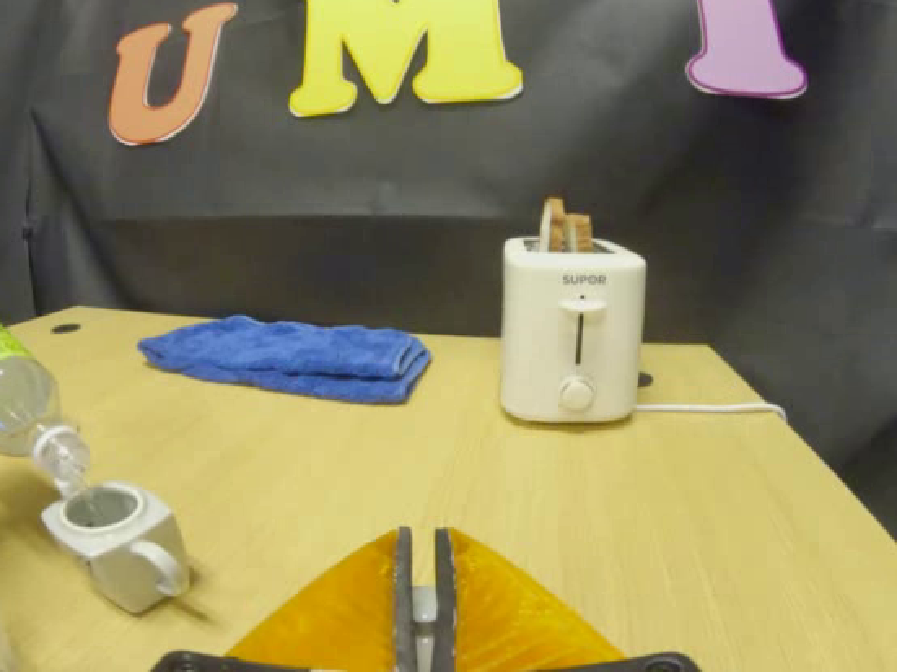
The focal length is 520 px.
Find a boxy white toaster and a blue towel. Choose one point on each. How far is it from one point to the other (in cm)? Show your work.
Boxy white toaster: at (568, 292), depth ≈ 39.9 cm
Blue towel: at (358, 365), depth ≈ 52.6 cm
Offset across the image ≈ 20.2 cm
Depth offset = 52.6 - 39.9 = 12.7 cm
Straight-line distance = sqrt(offset across the image^2 + depth offset^2) = sqrt(20.2^2 + 12.7^2) = 23.9 cm
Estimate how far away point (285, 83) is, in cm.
69.5
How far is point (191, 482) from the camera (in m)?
0.330
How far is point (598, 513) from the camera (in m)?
0.297
